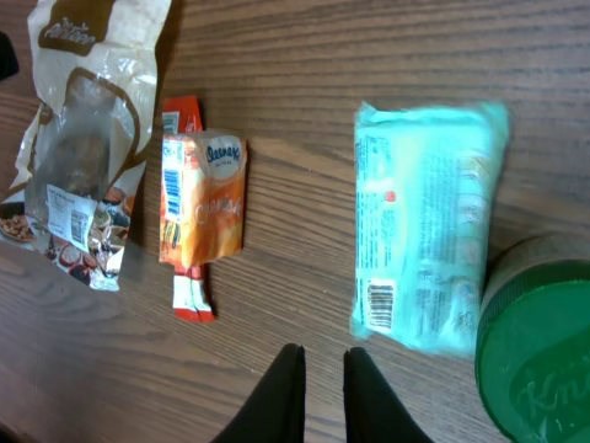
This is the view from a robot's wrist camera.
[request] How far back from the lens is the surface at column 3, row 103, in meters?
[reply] 0.391 m.
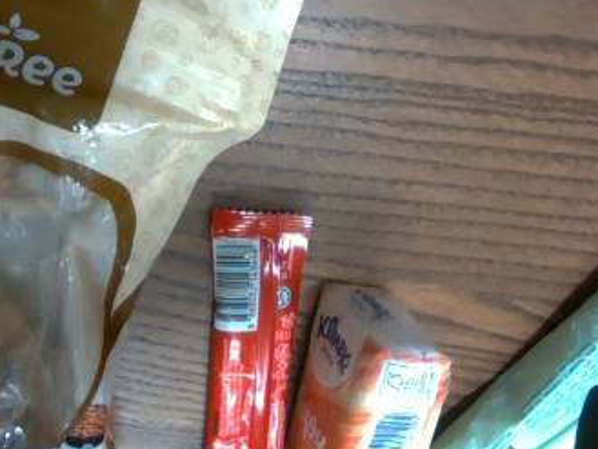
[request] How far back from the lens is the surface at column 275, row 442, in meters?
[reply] 0.218 m.
